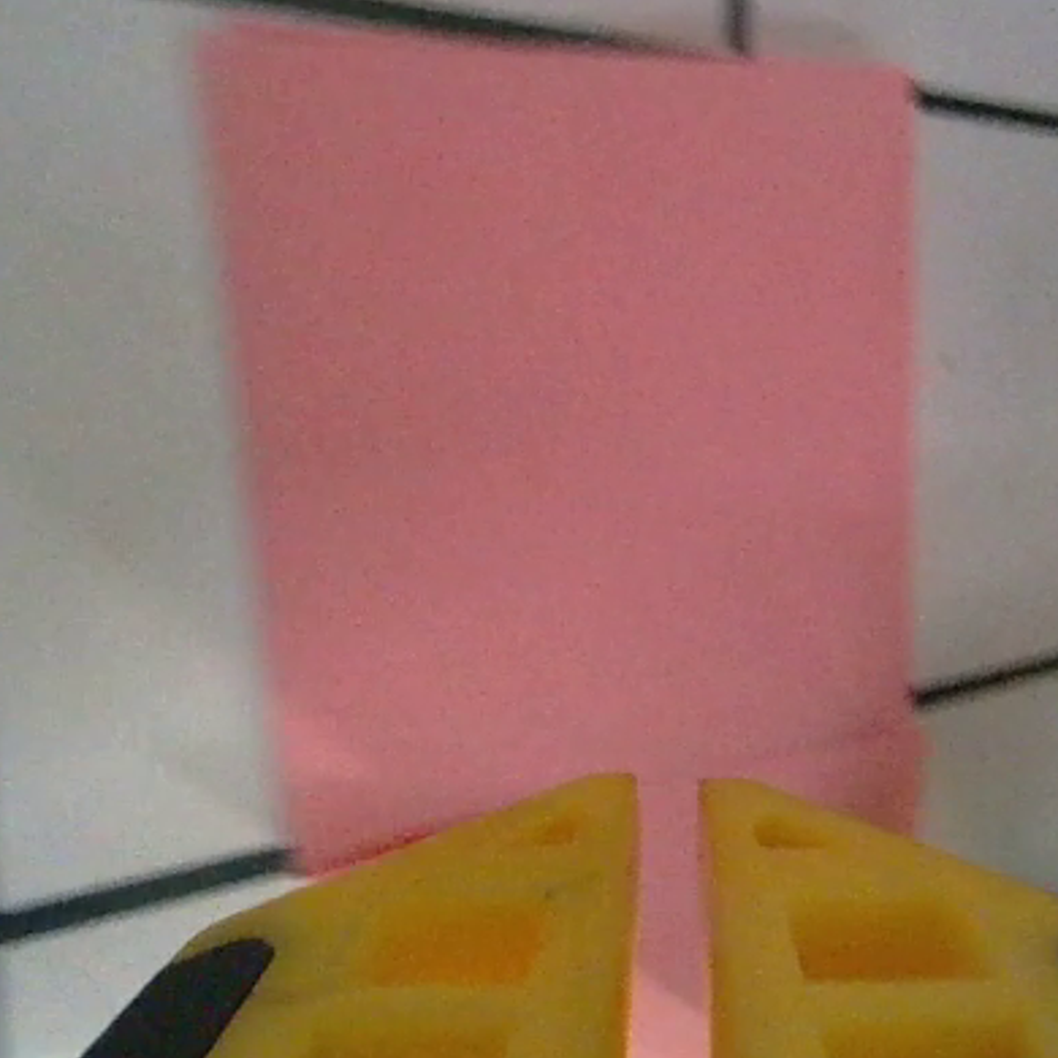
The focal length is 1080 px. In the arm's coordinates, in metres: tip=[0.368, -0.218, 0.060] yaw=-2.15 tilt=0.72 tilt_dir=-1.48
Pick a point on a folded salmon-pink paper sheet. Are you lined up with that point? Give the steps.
Folded salmon-pink paper sheet: at (576, 405)
Going straight down, the gripper lands at: (438, 697)
Gap right in the image ≈ 0.020 m
Gap up in the image ≈ 0.037 m
Image right, in the arm's axes = (cos(yaw), sin(yaw)) = (cos(-2.15), sin(-2.15)) = (-0.547, -0.837)
Image up, in the arm's axes = (-sin(yaw), cos(yaw)) = (0.837, -0.547)
Move = gap right · image right + gap up · image up = 0.020 · (-0.547, -0.837) + 0.037 · (0.837, -0.547) = (0.020, -0.037) m
Target = tip + move = (0.368, -0.218) + (0.020, -0.037) = (0.388, -0.255) m
Length of the move = √(0.020² + (-0.037)²) = 0.042 m
Lined up (within 0.02 m)? 0.042 ≥ 0.02, so no
